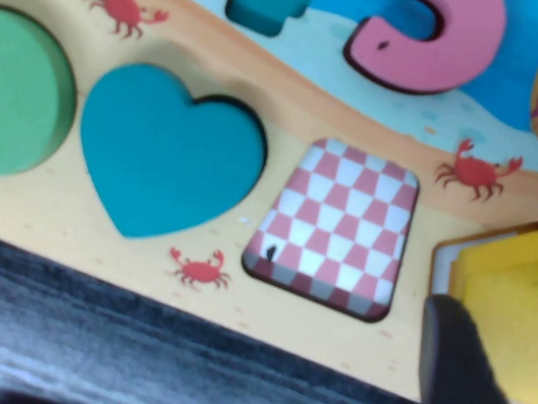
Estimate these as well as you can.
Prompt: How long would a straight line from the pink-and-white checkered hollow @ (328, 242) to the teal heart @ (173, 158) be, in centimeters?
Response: Roughly 3.1 cm

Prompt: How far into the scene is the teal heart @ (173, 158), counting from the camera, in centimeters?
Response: Roughly 9.4 cm

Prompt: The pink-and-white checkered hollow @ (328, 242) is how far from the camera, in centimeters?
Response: Roughly 10.5 cm

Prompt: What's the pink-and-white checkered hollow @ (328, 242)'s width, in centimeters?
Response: Roughly 2.4 cm

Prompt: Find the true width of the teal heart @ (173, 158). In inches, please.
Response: Roughly 1.1 in

